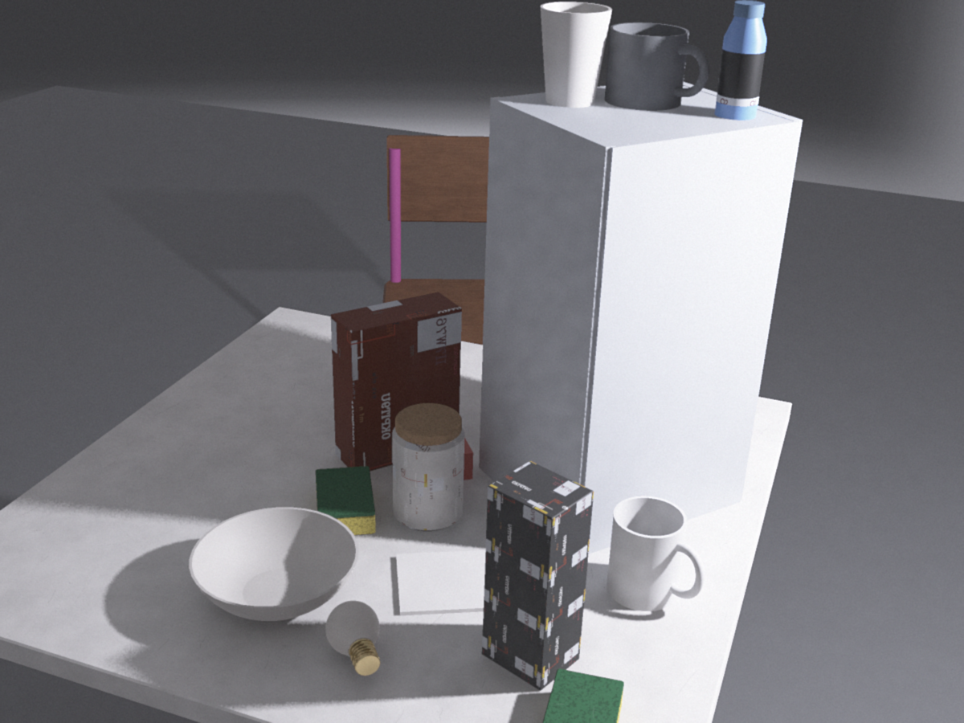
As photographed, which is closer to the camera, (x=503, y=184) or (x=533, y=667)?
(x=533, y=667)

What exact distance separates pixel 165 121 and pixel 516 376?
528.8 cm

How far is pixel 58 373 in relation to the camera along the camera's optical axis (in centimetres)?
340.2

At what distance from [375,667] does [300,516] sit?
0.802 ft

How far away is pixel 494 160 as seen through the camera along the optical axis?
1.252 metres

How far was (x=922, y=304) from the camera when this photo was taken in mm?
4084

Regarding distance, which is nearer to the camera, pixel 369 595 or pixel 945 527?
pixel 369 595

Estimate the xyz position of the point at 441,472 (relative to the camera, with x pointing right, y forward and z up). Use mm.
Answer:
(-47, 1277, -129)

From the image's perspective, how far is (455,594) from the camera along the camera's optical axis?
1204 millimetres

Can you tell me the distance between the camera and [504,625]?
1.087m

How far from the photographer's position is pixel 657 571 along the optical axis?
3.849 ft

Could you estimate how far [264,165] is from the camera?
5.424m

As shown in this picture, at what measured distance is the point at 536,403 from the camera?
50.47 inches

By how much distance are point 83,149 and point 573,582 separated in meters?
5.134

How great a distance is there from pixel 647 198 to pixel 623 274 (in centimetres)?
8.1

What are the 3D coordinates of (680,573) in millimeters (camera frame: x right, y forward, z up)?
(226, 1257, -242)

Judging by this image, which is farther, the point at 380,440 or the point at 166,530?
the point at 380,440
